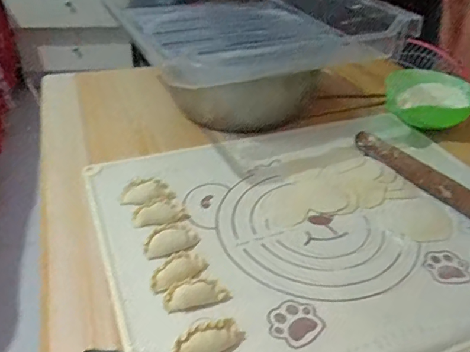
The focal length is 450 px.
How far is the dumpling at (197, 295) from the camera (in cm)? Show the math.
Edges: (163, 305), (228, 290)
Physical size ≈ 6.3 cm
Apparent size = √((228 - 163)² + (305 - 290)²) = 67 px
Depth = focal length · physical size / apparent size = 450 · 6.3 / 67 = 42.3 cm
